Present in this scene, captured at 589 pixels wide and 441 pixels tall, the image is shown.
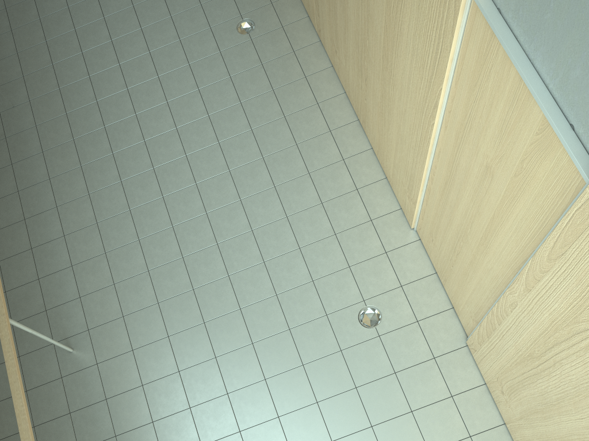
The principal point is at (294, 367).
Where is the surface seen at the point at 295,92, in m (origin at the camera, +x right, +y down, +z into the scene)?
(0.01, -2.54, 4.51)

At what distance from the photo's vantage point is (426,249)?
3960 mm

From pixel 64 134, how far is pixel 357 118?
9.20 ft

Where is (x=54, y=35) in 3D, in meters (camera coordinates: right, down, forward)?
(-2.46, -3.41, 5.02)

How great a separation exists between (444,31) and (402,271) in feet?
5.97

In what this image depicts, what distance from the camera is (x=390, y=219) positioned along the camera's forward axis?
13.4 feet

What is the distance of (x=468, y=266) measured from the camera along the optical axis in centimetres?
325

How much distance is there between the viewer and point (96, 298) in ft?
13.9

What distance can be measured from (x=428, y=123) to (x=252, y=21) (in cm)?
291

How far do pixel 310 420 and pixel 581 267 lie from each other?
2.22m

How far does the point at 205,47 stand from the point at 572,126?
162 inches

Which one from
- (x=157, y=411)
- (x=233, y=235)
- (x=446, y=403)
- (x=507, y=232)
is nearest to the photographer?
(x=507, y=232)

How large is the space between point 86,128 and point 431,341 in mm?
3825

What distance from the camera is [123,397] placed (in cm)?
401

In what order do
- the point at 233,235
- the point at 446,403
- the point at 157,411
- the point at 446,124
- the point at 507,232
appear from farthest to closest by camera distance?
1. the point at 233,235
2. the point at 157,411
3. the point at 446,403
4. the point at 446,124
5. the point at 507,232

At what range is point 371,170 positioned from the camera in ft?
13.9

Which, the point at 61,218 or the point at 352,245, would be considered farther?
the point at 61,218

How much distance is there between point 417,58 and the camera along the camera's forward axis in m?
2.77

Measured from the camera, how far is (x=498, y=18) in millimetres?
2027

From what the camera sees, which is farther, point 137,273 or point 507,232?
point 137,273

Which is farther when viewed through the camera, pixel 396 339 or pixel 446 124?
pixel 396 339

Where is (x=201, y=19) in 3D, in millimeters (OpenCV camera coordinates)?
(-921, -3444, 4846)

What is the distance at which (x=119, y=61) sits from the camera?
4.84 meters
